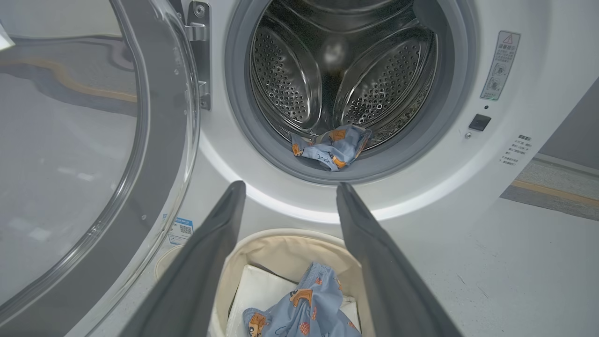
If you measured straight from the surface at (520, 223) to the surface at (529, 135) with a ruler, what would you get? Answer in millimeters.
About 899 mm

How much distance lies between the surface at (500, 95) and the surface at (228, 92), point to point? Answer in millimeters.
About 375 mm

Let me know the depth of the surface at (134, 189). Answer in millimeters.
About 252 mm

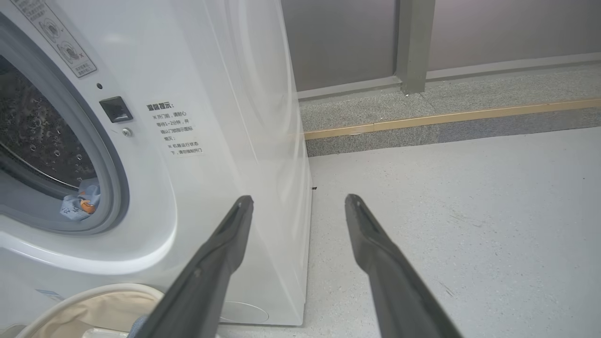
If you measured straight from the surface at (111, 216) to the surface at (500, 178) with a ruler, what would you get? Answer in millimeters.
About 933 mm

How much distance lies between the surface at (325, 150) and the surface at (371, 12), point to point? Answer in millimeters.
About 585 mm

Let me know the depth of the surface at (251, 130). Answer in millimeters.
About 262 mm

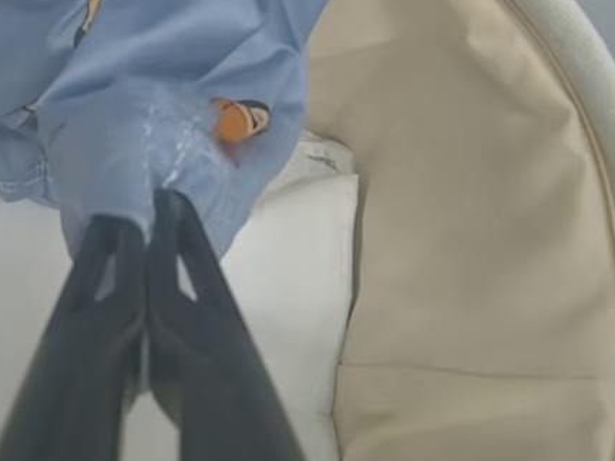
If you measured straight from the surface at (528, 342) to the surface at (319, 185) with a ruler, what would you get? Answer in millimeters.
About 114 mm

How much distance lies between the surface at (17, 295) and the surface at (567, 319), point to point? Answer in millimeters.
About 196 mm

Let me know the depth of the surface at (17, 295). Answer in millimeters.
About 274 mm

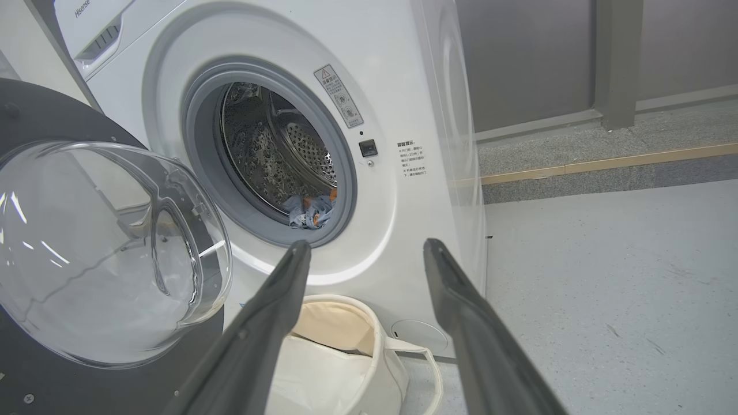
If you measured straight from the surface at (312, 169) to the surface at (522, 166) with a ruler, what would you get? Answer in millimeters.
About 704 mm

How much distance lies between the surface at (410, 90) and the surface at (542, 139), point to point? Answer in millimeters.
About 1015 mm

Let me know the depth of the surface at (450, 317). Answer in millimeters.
About 78 mm

